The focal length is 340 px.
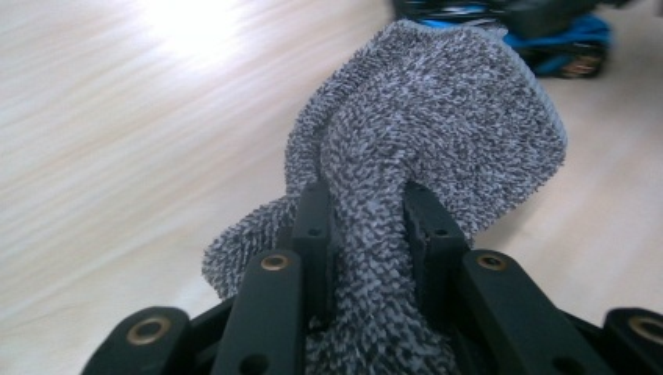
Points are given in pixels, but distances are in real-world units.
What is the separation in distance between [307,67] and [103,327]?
0.543 feet

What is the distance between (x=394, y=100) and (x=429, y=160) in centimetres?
2.1

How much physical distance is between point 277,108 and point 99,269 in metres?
0.115

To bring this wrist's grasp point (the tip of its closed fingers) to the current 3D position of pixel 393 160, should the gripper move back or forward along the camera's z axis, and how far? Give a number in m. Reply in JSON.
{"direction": "back", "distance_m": 0.021}

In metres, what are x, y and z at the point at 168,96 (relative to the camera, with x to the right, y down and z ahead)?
(-0.091, -0.051, 0.188)

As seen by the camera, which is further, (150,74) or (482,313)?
(150,74)

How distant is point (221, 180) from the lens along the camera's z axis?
16.8cm

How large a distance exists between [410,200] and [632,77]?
238mm

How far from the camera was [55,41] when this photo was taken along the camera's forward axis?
0.200m

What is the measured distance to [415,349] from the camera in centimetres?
6.8

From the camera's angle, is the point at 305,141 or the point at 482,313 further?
the point at 305,141

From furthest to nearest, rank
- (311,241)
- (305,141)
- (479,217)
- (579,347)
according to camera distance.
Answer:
1. (305,141)
2. (479,217)
3. (311,241)
4. (579,347)

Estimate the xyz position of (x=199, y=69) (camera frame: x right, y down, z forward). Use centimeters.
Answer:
(-7.8, -7.0, 19.9)

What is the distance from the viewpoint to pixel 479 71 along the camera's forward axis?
4.42 inches

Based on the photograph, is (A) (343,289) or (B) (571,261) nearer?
(A) (343,289)

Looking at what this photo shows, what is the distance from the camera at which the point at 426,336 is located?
71 millimetres

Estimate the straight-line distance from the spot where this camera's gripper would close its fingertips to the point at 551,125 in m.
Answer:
0.074

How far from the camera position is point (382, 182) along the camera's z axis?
89mm

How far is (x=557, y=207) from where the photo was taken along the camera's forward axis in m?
0.175

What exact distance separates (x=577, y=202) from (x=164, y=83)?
23.4 centimetres

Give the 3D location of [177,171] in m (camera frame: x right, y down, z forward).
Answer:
(-0.077, -0.008, 0.169)

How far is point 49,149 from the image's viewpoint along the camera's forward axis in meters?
0.169

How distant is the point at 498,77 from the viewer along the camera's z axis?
0.114 metres

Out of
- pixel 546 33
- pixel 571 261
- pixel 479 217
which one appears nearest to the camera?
pixel 479 217

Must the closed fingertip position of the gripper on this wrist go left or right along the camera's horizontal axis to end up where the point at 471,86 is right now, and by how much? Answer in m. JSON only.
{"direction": "right", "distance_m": 0.035}

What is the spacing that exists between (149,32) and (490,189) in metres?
0.217

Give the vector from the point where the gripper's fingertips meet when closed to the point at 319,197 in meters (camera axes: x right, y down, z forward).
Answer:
(-0.013, -0.005, -0.026)
